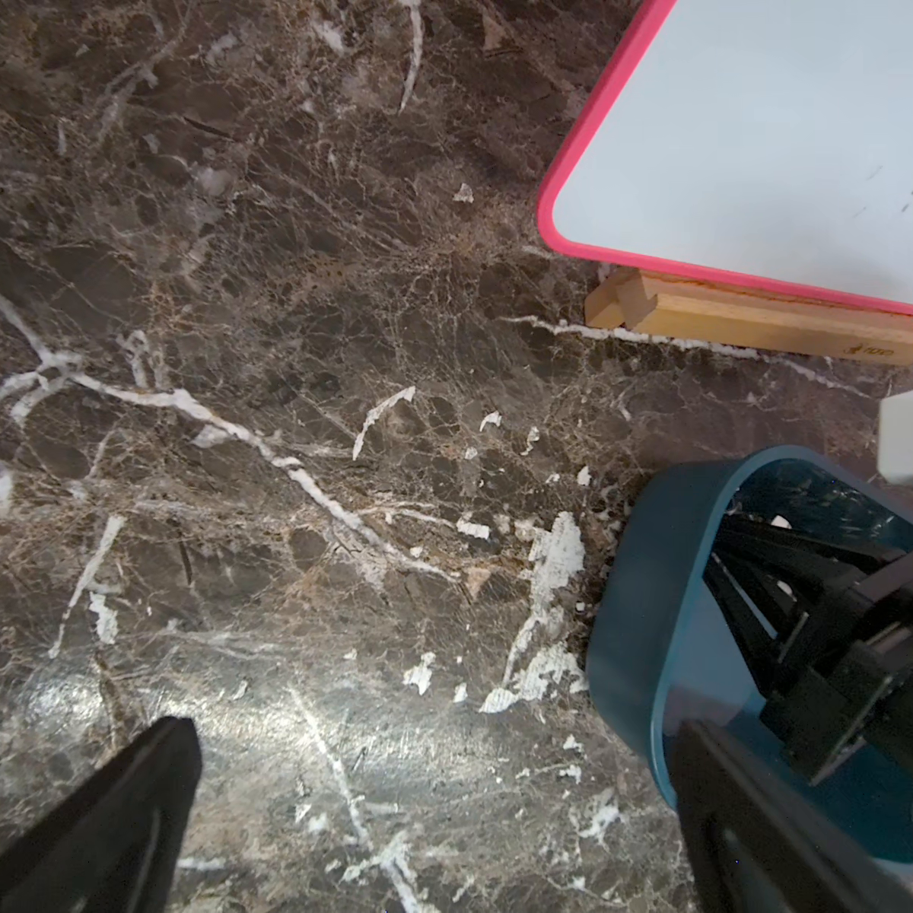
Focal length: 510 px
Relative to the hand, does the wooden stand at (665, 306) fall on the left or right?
right
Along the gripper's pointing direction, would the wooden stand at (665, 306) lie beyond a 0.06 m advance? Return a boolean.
True
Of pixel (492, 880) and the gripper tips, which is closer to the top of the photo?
The gripper tips
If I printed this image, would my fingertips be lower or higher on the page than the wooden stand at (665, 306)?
Lower
